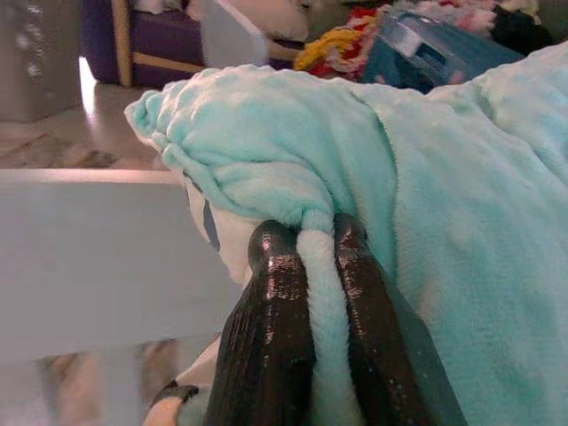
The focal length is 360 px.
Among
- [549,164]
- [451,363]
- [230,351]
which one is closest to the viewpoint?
[230,351]

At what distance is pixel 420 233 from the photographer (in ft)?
0.34

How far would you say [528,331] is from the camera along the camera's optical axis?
9.2 centimetres

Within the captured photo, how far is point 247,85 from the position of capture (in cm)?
13.2

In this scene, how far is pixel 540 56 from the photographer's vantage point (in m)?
0.19

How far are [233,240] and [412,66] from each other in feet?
2.95

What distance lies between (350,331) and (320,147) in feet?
0.22

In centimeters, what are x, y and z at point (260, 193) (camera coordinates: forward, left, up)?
(10.1, 0.7, 0.6)

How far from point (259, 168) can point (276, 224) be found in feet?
0.07

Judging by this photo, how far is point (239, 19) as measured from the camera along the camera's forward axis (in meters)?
0.76

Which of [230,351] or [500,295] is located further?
[500,295]

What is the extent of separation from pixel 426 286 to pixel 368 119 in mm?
63

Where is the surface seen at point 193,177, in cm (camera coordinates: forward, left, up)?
(12.0, 3.1, 1.2)

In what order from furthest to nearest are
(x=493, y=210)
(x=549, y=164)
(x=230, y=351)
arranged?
(x=549, y=164), (x=493, y=210), (x=230, y=351)

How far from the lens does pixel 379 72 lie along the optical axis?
100.1 cm

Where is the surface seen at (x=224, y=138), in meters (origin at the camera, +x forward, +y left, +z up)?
(0.116, 0.020, 0.024)

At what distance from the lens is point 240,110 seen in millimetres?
120

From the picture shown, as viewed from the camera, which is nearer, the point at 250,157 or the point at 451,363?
the point at 451,363

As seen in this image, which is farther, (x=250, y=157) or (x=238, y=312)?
(x=250, y=157)

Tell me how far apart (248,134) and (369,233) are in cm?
4.9

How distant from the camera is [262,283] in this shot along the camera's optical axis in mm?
67

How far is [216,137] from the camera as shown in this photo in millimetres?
118

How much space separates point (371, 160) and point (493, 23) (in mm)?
1256
